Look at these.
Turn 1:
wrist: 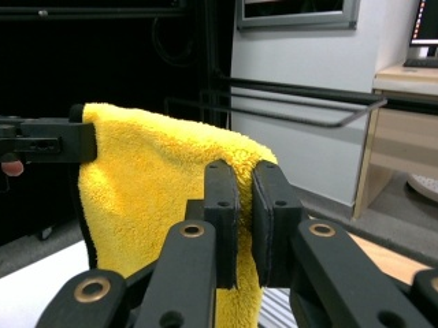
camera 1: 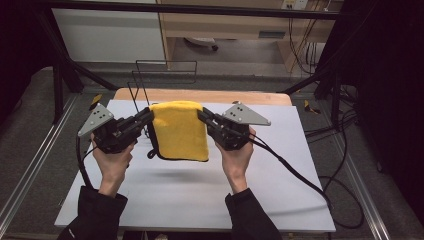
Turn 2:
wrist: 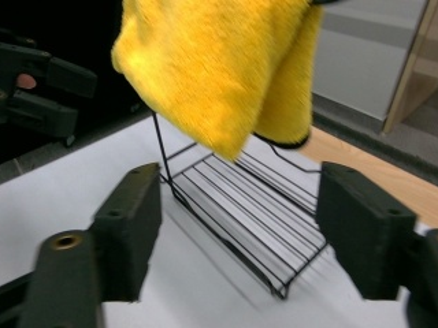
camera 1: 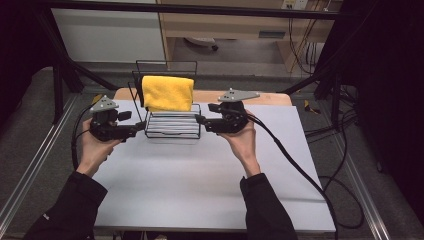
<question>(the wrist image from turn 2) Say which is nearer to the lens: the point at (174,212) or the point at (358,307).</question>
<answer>the point at (358,307)</answer>
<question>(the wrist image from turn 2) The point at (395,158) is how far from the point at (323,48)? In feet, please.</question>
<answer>2.0 feet</answer>
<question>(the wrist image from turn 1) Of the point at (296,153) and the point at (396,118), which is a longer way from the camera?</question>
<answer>the point at (296,153)</answer>
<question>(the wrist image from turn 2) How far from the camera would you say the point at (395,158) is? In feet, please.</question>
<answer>4.3 feet</answer>
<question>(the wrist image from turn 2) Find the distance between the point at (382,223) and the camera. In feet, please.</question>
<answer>0.2 feet</answer>
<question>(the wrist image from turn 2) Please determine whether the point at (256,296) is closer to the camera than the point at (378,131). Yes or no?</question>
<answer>yes</answer>
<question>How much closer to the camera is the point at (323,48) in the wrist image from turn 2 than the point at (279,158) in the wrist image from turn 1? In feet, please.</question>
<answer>0.9 feet</answer>
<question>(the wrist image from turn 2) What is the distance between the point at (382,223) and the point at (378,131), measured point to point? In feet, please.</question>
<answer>5.2 feet</answer>
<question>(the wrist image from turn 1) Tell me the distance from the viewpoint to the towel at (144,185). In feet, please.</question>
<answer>0.6 feet</answer>
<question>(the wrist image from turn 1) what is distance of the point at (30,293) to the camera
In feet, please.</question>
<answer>1.3 feet</answer>
